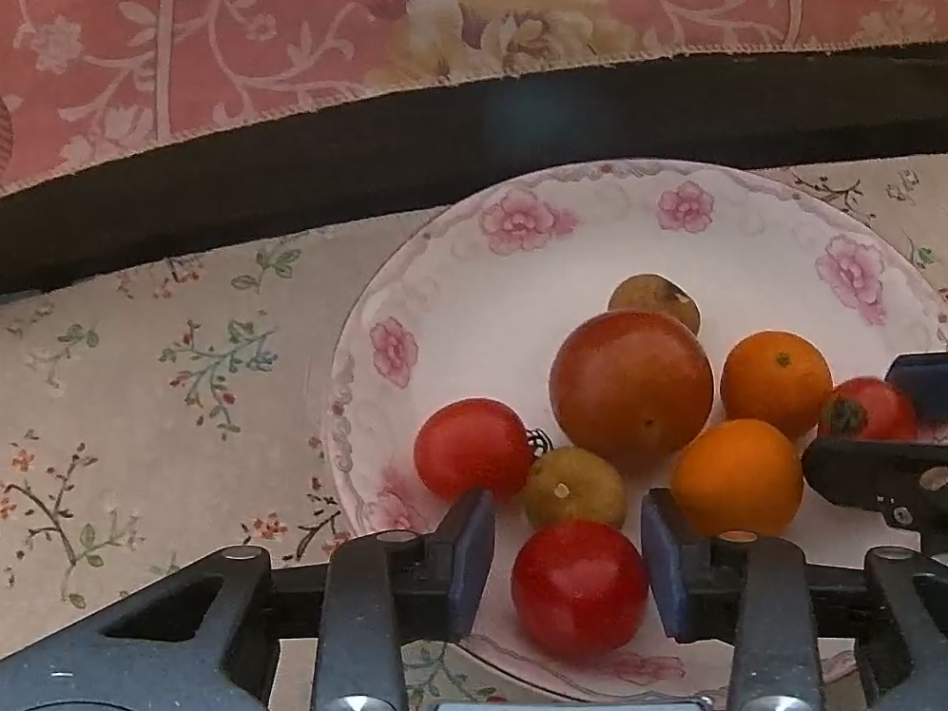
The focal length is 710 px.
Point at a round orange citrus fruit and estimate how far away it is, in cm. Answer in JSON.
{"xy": [736, 478], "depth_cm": 16.2}
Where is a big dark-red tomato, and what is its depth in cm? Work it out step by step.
Position in the image: (631, 384)
Endpoints: (561, 431), (699, 343)
Span in pixels = √((699 - 561)² + (431 - 343)²) = 164 px
Physical span ≈ 4.1 cm
Depth = focal length × physical span / span in pixels = 710 × 4.1 / 164 = 17.7 cm
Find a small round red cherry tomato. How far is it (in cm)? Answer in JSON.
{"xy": [579, 587], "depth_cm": 13.8}
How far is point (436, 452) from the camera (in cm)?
16.9
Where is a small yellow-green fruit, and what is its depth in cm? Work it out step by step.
Position in the image: (574, 489)
Endpoints: (524, 488), (623, 485)
Span in pixels = √((623 - 524)² + (488 - 485)²) = 99 px
Physical span ≈ 2.4 cm
Depth = focal length × physical span / span in pixels = 710 × 2.4 / 99 = 17.2 cm
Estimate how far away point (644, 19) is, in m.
0.247
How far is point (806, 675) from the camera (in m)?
0.065
